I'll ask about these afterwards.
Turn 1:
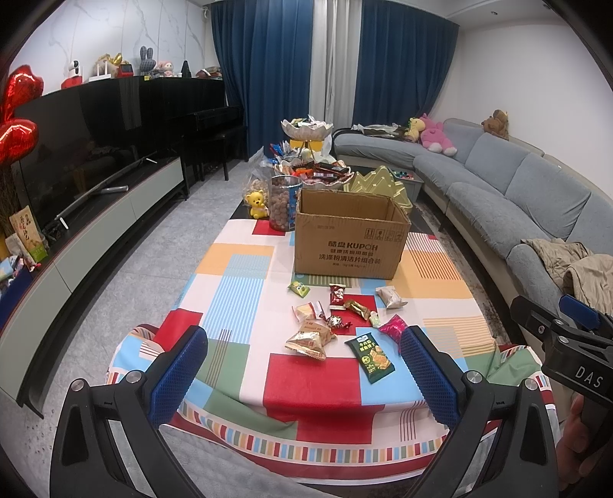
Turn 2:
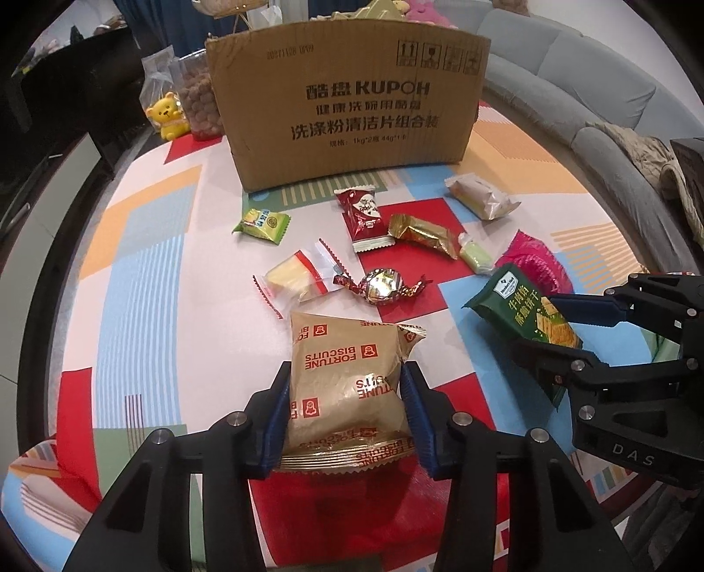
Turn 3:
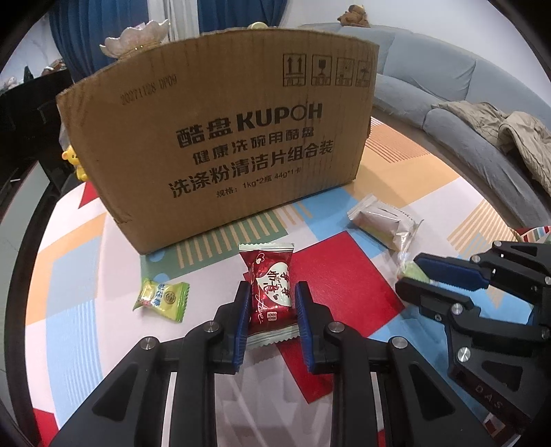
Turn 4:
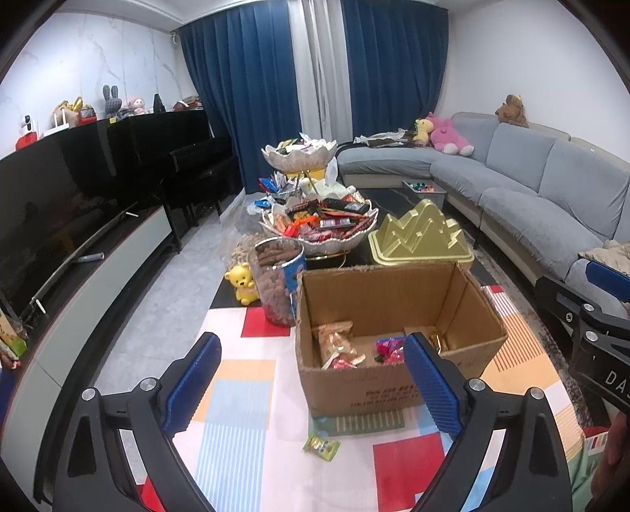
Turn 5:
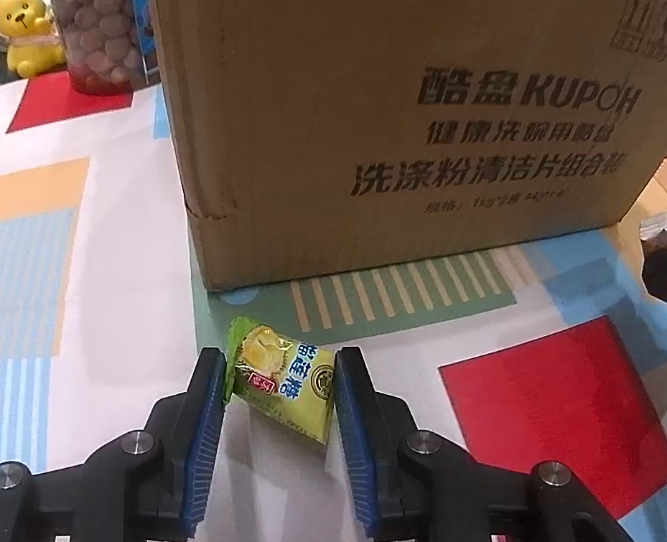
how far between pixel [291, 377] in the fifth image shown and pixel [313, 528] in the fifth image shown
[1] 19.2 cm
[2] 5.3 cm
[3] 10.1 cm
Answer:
2
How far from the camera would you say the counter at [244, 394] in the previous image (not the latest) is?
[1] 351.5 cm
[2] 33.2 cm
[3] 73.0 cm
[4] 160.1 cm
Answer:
2
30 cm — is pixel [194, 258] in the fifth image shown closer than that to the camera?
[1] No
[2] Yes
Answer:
2
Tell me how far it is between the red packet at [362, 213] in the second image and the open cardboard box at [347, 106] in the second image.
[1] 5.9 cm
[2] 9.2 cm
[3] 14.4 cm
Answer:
2
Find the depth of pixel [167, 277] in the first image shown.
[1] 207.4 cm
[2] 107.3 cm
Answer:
2
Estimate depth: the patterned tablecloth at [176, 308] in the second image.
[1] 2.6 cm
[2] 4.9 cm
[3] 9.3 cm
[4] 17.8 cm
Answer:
4
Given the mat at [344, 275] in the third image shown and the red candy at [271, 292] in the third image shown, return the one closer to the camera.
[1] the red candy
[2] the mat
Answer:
1
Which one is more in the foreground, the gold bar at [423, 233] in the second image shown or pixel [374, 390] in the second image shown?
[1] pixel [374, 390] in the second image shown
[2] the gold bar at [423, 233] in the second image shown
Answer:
1
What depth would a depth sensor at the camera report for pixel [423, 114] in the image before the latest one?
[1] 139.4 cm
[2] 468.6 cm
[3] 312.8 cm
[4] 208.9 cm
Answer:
4
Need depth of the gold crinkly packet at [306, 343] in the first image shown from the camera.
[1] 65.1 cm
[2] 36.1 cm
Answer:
2
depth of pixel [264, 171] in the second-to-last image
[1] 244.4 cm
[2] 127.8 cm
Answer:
1
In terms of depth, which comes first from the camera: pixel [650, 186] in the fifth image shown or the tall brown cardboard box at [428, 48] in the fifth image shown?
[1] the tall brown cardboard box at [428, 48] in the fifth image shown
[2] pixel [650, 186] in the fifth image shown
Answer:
1
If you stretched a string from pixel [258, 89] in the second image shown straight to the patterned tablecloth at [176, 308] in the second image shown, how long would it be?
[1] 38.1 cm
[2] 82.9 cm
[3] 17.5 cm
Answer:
3
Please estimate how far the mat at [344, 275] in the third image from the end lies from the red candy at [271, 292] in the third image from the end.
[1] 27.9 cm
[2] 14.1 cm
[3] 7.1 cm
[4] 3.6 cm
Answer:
3
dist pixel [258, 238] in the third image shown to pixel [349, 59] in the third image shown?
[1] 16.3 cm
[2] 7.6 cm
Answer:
1
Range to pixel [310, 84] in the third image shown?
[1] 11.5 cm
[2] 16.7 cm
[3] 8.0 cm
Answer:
1
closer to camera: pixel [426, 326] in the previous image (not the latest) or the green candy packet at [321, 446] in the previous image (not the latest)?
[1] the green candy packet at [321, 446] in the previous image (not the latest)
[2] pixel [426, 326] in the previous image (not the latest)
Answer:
1
